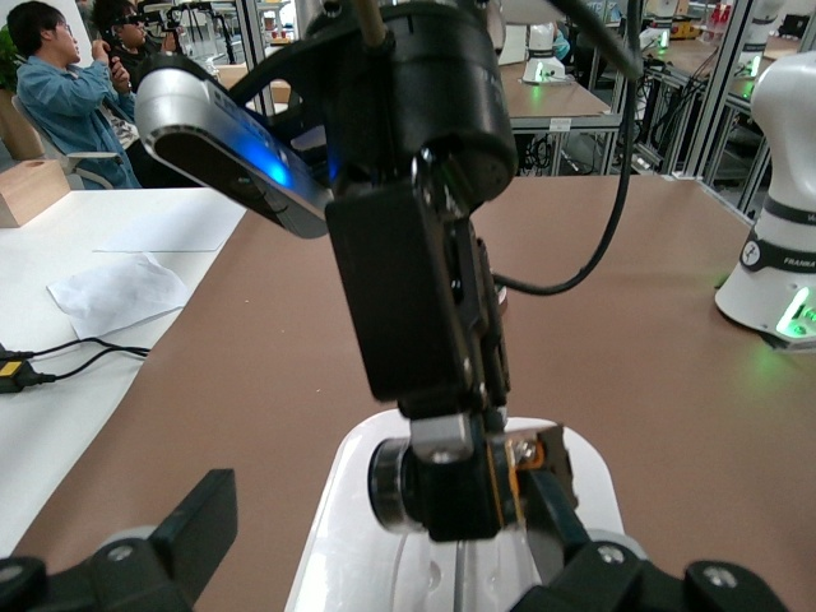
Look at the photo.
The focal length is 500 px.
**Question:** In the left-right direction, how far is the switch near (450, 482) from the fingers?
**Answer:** 3 centimeters right

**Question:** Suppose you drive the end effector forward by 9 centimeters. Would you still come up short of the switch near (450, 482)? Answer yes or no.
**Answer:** no

